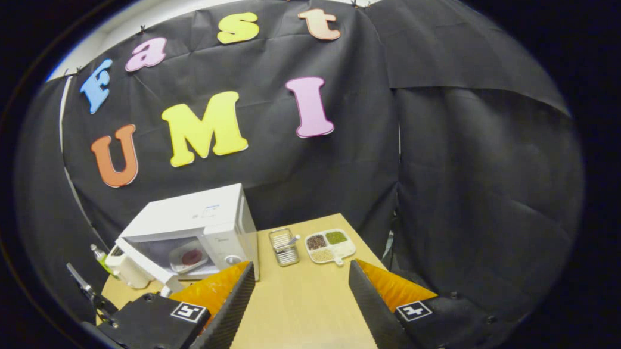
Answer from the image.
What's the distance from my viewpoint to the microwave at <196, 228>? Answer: Around 391 millimeters.
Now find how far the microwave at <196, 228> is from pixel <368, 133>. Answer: Around 811 millimeters.
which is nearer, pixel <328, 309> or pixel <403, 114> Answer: Pixel <328, 309>.
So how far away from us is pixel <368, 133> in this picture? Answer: Around 850 millimeters.
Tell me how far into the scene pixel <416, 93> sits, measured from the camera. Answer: Around 666 millimeters.
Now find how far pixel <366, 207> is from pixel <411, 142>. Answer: Around 442 millimeters.
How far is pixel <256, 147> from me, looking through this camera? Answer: Around 766 millimeters.
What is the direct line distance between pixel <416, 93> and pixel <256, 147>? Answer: Around 752 millimeters.
